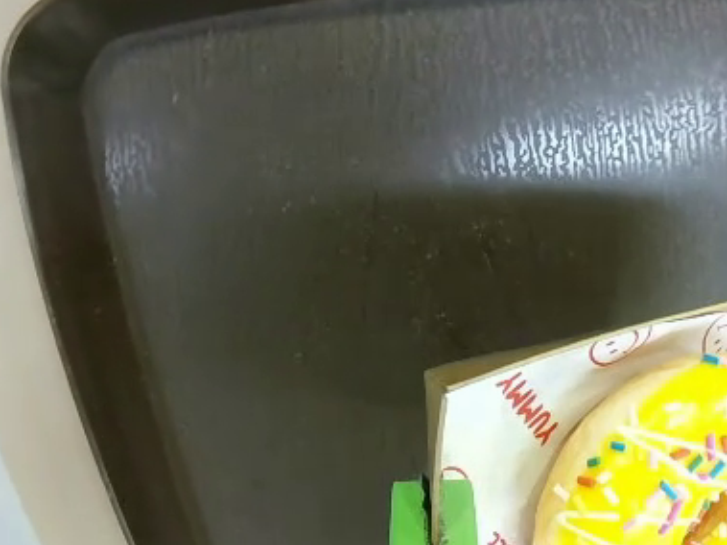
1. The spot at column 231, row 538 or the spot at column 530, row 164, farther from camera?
The spot at column 231, row 538
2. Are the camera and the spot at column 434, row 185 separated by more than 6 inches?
Yes
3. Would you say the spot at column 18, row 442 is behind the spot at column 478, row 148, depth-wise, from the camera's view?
Yes
